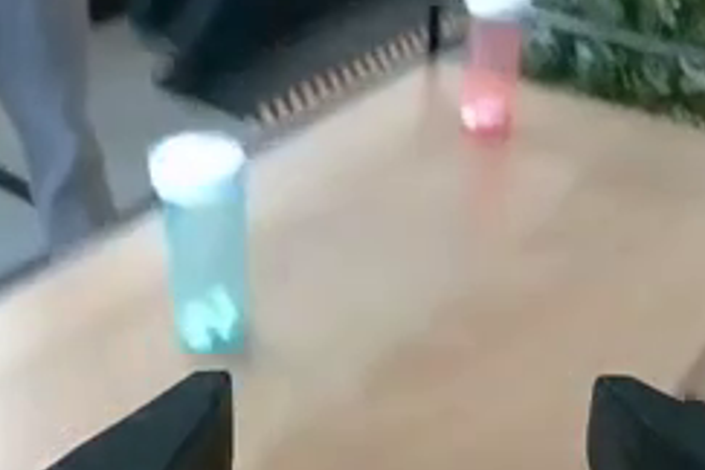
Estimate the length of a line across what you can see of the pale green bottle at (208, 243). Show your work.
True span ≈ 2.2 cm
Edges: (166, 243), (245, 243)
Apparent span = 245 - 166 = 79 px
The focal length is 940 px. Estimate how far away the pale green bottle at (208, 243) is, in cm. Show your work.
Depth = focal length · true span / apparent span = 940 · 2.2 / 79 = 26.2 cm
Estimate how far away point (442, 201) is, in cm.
36.5
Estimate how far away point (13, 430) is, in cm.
25.8
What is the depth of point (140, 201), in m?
2.31
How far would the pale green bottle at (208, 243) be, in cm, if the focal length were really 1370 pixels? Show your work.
Depth = focal length · true span / apparent span = 1370 · 2.2 / 79 = 38.2 cm
